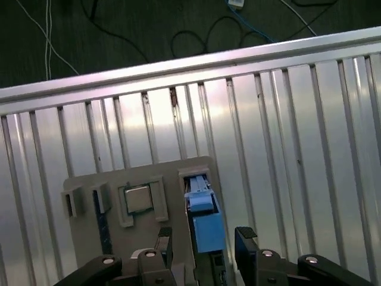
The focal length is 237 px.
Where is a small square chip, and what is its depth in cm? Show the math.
Location: (138, 198)
Opposite edges: (136, 187), (140, 211)
Apparent size = √((140 − 136)² + (211 − 187)²) = 24 px
True size ≈ 3.2 cm
Distance from the camera = focal length × true size / apparent size = 237 × 3.2 / 24 = 31.6 cm
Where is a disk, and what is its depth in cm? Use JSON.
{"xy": [203, 208], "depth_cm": 16.9}
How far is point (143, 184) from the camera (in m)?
0.32
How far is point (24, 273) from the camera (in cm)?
33.0
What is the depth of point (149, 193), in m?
0.32
